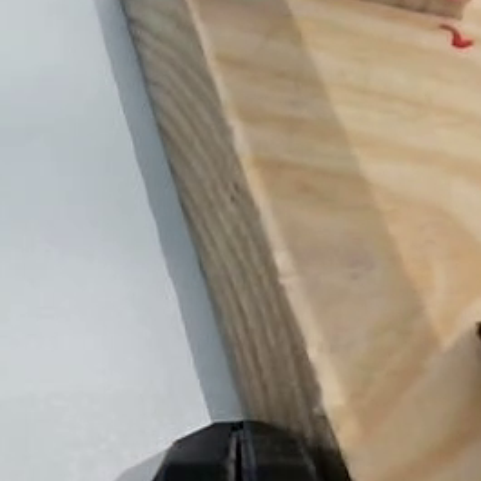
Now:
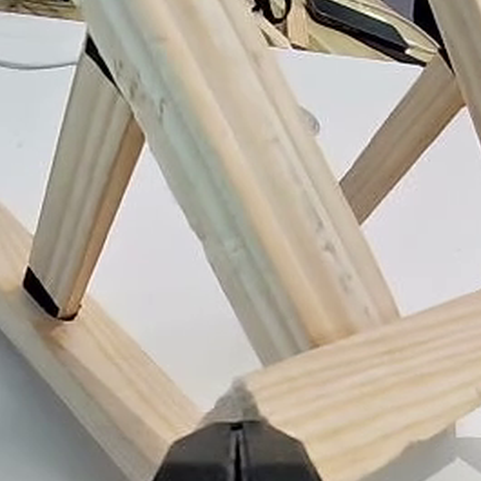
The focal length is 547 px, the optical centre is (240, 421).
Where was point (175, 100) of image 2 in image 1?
moved
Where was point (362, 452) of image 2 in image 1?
moved
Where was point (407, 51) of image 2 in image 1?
out of view
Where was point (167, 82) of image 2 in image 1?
moved
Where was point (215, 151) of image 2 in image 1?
moved
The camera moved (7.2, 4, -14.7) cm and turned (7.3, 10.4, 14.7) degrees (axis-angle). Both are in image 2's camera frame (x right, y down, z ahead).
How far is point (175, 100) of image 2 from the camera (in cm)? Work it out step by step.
Match in image 1: it moved, so can't triangulate
Estimated depth ≈ 11.6 cm
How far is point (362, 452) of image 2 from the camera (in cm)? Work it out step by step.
Match in image 1: it moved, so can't triangulate
Estimated depth ≈ 10.7 cm
